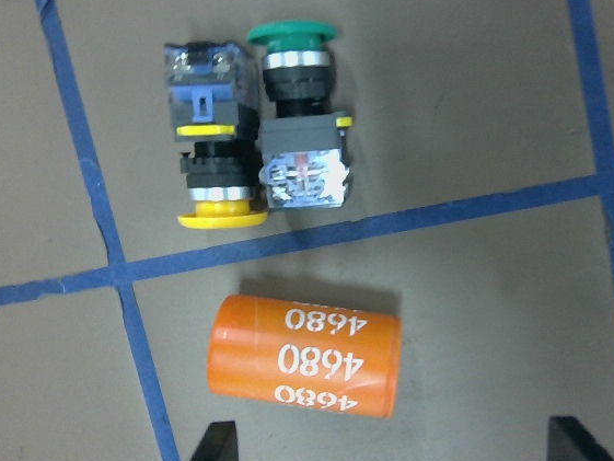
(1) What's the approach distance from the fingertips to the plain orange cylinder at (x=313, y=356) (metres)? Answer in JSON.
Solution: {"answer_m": 0.051}
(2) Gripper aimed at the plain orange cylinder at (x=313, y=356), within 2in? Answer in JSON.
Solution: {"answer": true}
